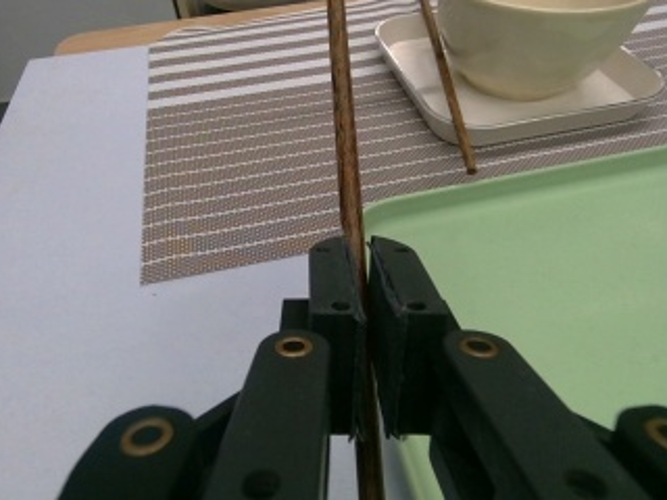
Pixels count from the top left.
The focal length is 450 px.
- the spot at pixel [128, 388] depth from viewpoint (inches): 6.8
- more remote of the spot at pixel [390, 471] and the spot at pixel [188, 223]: spot at pixel [188, 223]
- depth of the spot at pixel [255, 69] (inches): 13.2
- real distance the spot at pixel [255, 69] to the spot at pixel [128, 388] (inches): 9.8
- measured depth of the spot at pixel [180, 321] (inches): 7.6
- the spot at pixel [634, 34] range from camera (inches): 14.1
